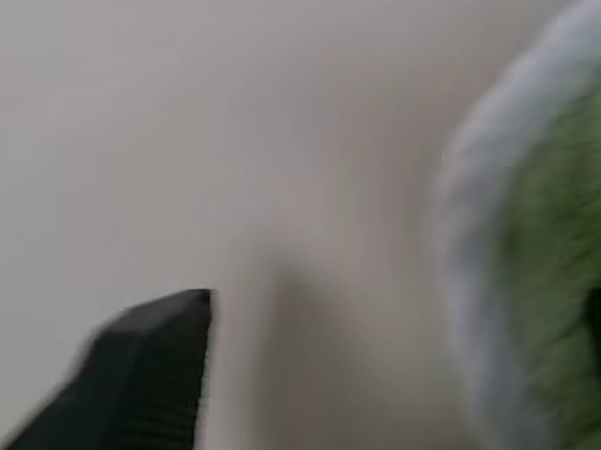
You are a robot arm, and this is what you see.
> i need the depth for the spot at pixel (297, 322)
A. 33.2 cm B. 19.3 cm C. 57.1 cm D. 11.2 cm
D. 11.2 cm
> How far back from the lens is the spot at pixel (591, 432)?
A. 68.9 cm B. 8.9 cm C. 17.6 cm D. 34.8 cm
B. 8.9 cm
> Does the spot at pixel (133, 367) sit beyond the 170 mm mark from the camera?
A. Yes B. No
B. No
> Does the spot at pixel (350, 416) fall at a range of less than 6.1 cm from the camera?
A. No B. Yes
A. No
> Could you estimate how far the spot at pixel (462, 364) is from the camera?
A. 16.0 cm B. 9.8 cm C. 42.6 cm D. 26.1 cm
B. 9.8 cm
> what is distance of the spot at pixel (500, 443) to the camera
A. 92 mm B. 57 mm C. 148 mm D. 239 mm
A. 92 mm
